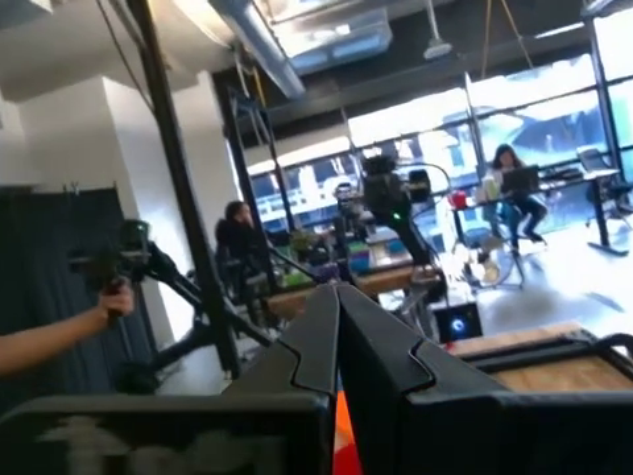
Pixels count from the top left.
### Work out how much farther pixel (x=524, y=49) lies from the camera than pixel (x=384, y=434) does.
From the camera, pixel (x=524, y=49) is more distant than pixel (x=384, y=434) by 448 cm.

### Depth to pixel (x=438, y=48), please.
Pixel (x=438, y=48) sits 443 cm from the camera.

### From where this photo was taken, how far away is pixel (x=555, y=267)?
Pixel (x=555, y=267) sits 440 cm from the camera.

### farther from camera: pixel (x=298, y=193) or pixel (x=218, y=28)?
Depth comparison of pixel (x=298, y=193) and pixel (x=218, y=28): the farther is pixel (x=298, y=193).

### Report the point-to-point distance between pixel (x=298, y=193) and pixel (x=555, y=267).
A straight line from pixel (x=298, y=193) to pixel (x=555, y=267) would be 281 cm long.

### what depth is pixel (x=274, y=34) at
The distance between the lens and pixel (x=274, y=34) is 335 cm.

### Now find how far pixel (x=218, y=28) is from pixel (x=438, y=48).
The real-world distance between pixel (x=438, y=48) and pixel (x=218, y=28) is approximately 224 cm.

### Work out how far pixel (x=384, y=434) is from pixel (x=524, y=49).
The estimated distance from pixel (x=524, y=49) to pixel (x=384, y=434) is 537 cm.

